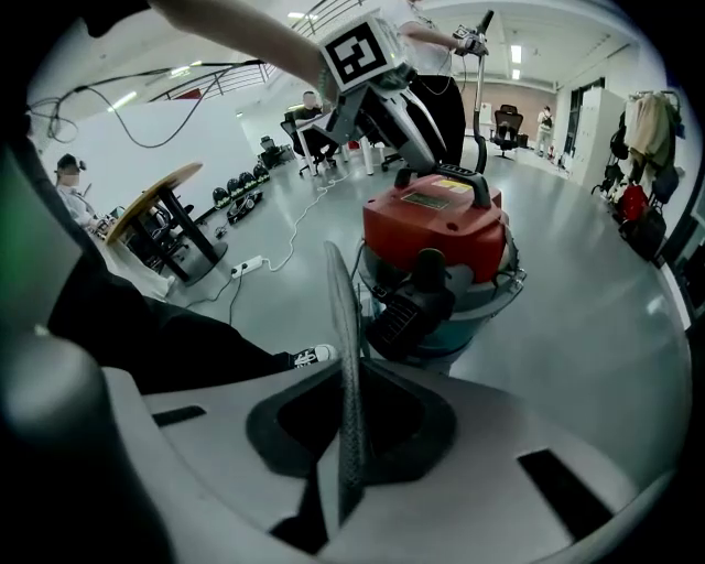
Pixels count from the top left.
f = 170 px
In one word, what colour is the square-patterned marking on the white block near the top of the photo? Black
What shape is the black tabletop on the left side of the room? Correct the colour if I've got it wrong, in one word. Brown
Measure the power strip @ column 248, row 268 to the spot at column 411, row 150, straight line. About 110.6 centimeters
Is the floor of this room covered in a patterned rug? No, the floor is smooth, plain and greyish.
